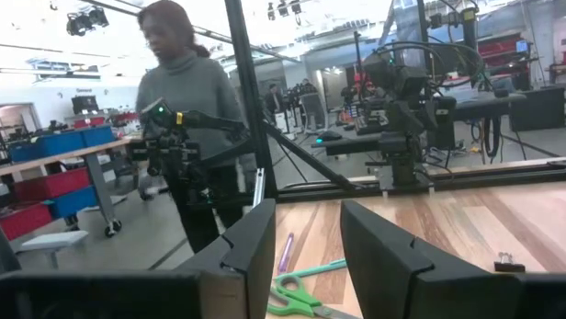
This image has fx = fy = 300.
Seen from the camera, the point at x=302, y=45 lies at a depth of 4.91 m.
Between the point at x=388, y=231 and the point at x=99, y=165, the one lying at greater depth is the point at x=99, y=165.
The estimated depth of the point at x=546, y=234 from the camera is 0.48 m.
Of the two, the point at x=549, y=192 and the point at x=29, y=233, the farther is the point at x=29, y=233.
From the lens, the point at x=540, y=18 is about 4.01 m away.
